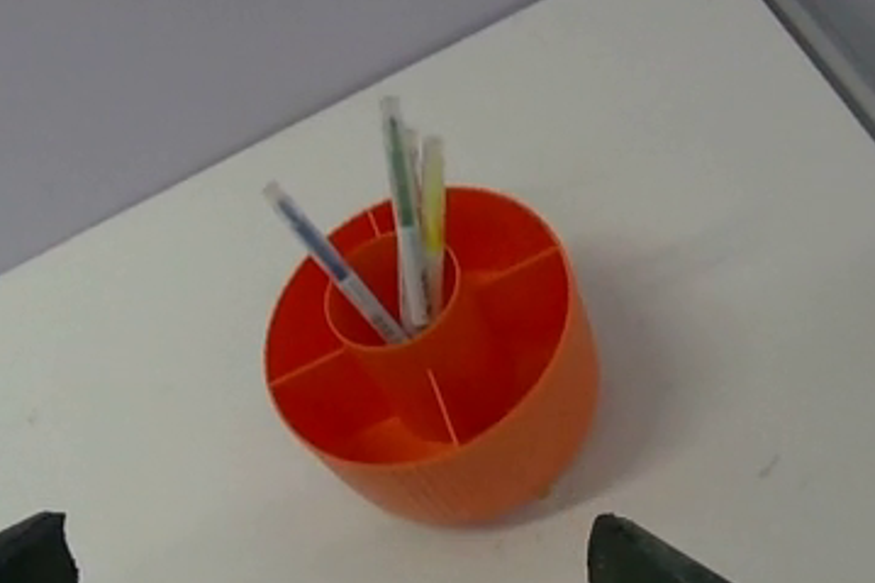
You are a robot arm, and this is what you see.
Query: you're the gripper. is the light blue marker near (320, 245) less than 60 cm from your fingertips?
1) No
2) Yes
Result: 2
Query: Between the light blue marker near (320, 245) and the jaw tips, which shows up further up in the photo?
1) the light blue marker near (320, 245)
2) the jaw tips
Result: 1
